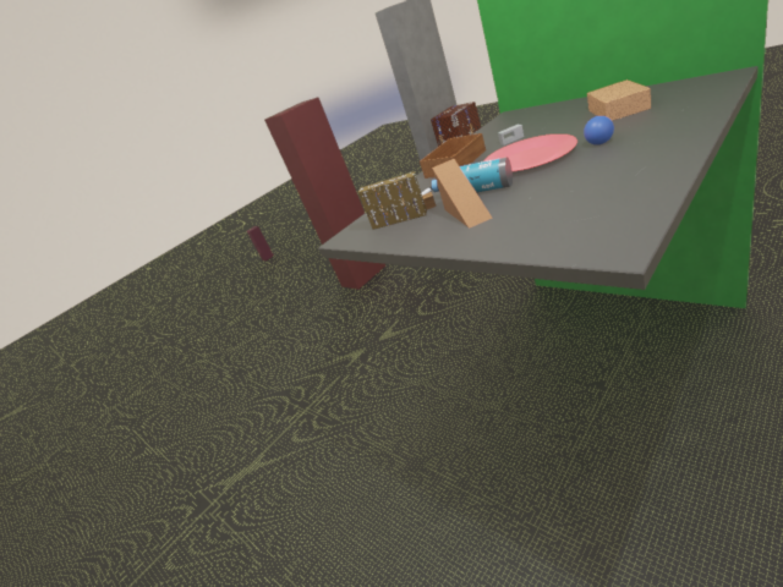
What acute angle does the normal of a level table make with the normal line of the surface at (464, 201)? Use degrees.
Around 36°
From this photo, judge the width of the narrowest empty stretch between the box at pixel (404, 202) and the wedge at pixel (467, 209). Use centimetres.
Around 4.6cm
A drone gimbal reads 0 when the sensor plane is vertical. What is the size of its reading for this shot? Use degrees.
Around 29°
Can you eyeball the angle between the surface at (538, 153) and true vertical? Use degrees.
Around 90°
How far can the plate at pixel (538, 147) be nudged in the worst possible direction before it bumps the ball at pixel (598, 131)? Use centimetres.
Around 2.0cm
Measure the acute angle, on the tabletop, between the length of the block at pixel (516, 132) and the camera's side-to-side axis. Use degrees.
Around 14°
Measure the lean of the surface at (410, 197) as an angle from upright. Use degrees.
Around 0°
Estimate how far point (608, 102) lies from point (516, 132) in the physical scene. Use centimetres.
Around 25.3cm
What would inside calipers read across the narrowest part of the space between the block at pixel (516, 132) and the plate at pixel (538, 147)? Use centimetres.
Around 7.6cm
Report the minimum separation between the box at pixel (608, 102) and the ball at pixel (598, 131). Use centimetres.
Around 13.1cm
